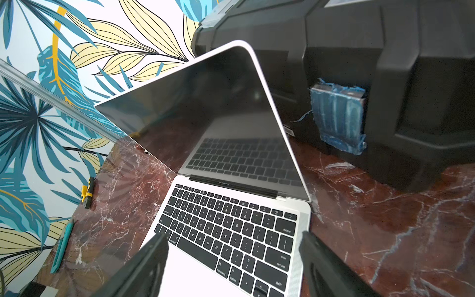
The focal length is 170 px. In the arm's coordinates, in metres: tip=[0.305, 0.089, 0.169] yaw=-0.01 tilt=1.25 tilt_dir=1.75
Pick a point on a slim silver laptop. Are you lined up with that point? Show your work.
Slim silver laptop: pixel (201, 116)
Going straight down, the gripper lands at: (298, 275)
Offset right in the image ≈ -0.032 m
Offset up in the image ≈ 0.110 m
Image right, in the arm's axes = (cos(yaw), sin(yaw)) = (cos(-0.01), sin(-0.01)) = (1.000, -0.010)
Image up, in the arm's axes = (-sin(yaw), cos(yaw)) = (0.010, 1.000)
Move = offset right × image right + offset up × image up = -0.032 × (1.000, -0.010) + 0.110 × (0.010, 1.000) = (-0.031, 0.110) m
Target = tip + move = (0.305, 0.089) + (-0.031, 0.110) = (0.274, 0.199) m
Length of the move = √((-0.031)² + 0.110²) = 0.114 m
Lined up (within 0.02 m)? 0.114 ≥ 0.02, so no
